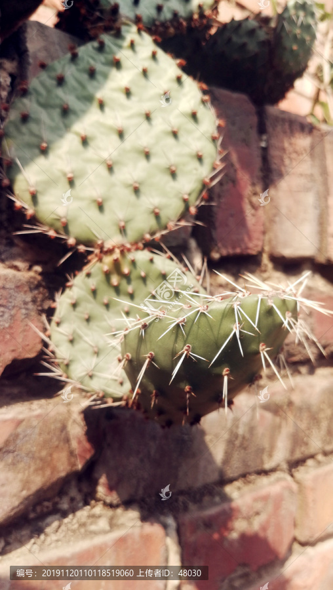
Depth of the weathered brick at pixel (x=237, y=178) minus depth of the pale green cactus pad at pixel (x=111, y=143)? Roughly is fine. by 12 centimetres
For the spot at pixel (x=9, y=305) and the green cactus pad at pixel (x=206, y=354), how much farther from the camera is the first? Roughly is fine. It's 8 centimetres deeper.
Distance from camera: which is greater, the spot at pixel (x=309, y=21) or the cactus at pixel (x=109, y=315)? The spot at pixel (x=309, y=21) is deeper.
If you measured from the camera, would the spot at pixel (x=94, y=373) or the spot at pixel (x=200, y=2) be closer? It looks like the spot at pixel (x=94, y=373) is nearer.
Quick check: how far is the cactus at pixel (x=109, y=315) from the spot at pixel (x=309, y=21)? Roughly is fine. ~32 centimetres
Distance of the green cactus pad at pixel (x=206, y=354) relative to the pale green cactus pad at pixel (x=111, y=143)? Roughly is fine. 18 centimetres or so.
Please compute the straight-line distance between the spot at pixel (x=200, y=2) and the weathered brick at pixel (x=237, y=178). Roughly is fine. About 14 centimetres, straight-line.
